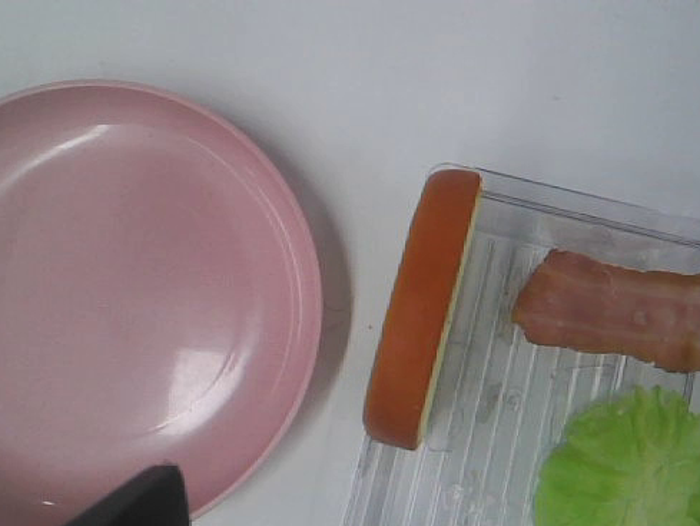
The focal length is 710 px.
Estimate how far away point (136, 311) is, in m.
0.35
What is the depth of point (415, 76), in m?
0.37
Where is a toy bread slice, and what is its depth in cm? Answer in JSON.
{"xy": [420, 308], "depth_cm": 22.0}
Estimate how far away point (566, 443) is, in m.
0.35
